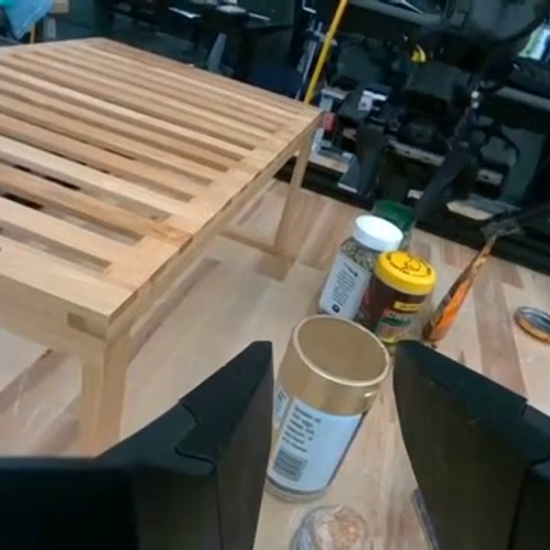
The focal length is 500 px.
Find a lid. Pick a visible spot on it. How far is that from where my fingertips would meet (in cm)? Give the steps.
Where the fingertips would meet: at (324, 366), depth ~ 11.0 cm
Lid: at (405, 272), depth ~ 38.6 cm
Ahead = object depth - fingertip depth = 38.6 - 11.0 = 27.6 cm
Right of the fingertips ~ 8.9 cm
Down from the fingertips ~ -2.5 cm
Straight-line distance = sqrt(ahead**2 + right**2 + down**2) = sqrt(27.6**2 + 8.9**2 + (-2.5)**2) = 29.1 cm
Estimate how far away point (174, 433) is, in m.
0.063
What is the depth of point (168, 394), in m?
0.392
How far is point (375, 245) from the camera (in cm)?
43.6
